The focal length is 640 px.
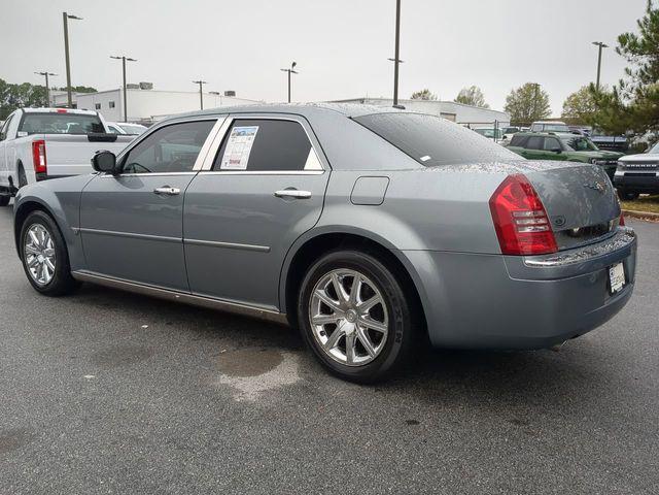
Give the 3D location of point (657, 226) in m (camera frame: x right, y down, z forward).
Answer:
(5.80, -0.37, 11.23)

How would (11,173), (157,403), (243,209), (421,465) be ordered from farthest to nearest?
(11,173) > (243,209) > (157,403) > (421,465)

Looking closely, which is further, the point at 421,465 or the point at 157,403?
the point at 157,403

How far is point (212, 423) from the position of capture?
311cm

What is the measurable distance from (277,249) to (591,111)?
1704 cm

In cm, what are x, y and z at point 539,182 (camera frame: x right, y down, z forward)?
(104, -33, 316)

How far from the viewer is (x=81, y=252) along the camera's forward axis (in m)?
5.11

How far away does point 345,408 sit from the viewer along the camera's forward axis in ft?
10.7

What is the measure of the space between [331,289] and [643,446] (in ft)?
5.77

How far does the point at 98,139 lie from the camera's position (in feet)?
30.8

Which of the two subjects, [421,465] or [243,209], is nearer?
[421,465]

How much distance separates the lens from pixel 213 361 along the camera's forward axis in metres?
3.99

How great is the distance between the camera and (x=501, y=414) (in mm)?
3219

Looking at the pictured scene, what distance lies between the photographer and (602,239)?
344cm

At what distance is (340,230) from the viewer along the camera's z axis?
3.49 meters

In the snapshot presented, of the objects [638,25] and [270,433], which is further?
[638,25]

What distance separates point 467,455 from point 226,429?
113cm

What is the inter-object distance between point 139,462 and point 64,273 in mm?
3061

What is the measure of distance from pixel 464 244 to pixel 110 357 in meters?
2.37

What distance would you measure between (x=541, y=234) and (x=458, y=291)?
478 millimetres

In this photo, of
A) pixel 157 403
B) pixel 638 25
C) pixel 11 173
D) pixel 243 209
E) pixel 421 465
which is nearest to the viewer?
pixel 421 465

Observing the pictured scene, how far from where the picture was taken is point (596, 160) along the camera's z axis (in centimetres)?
1822

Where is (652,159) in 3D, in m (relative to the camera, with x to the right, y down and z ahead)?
(7.01, -1.91, 13.80)
